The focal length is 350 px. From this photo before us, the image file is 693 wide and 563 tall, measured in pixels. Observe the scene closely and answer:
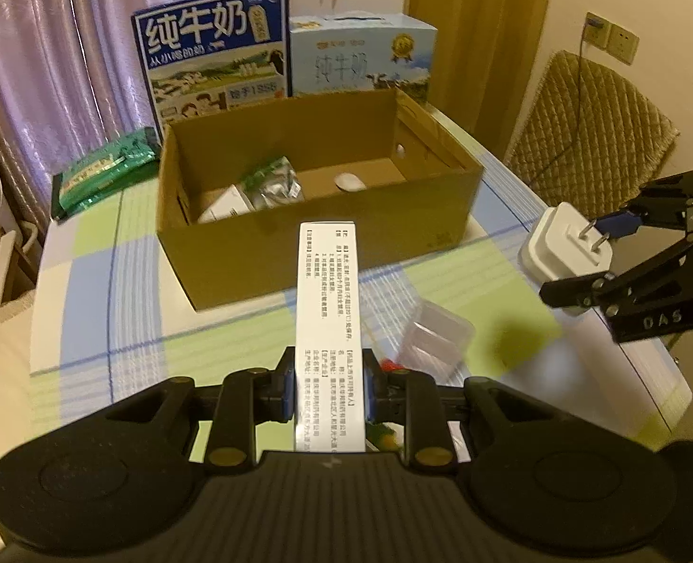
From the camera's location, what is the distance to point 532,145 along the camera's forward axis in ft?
2.920

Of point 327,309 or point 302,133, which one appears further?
point 302,133

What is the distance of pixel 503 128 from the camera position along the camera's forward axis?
1.002m

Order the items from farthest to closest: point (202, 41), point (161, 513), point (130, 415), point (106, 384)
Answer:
1. point (202, 41)
2. point (106, 384)
3. point (130, 415)
4. point (161, 513)

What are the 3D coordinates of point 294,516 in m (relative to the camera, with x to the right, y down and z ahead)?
(-0.008, 0.038, 0.047)

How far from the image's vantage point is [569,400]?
0.324 meters

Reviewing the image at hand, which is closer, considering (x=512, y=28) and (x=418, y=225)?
(x=418, y=225)

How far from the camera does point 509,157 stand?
0.985m

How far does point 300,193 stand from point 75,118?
4.289 feet

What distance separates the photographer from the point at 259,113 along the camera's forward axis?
0.421 m

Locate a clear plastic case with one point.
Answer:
(436,339)

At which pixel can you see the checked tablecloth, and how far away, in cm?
(143, 346), 34.1 cm

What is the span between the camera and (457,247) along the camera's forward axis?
0.453 metres

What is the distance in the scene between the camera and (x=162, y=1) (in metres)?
0.837

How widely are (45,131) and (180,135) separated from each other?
1.256m

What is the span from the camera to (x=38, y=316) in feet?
1.112

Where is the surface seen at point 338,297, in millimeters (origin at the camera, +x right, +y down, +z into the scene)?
(-3, 6, 139)

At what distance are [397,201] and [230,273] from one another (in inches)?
7.12

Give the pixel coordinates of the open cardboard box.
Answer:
[247, 255]

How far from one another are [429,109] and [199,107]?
465 mm

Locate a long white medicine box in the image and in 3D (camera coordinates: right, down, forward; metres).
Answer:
(328, 317), at (-0.007, 0.014, 0.134)
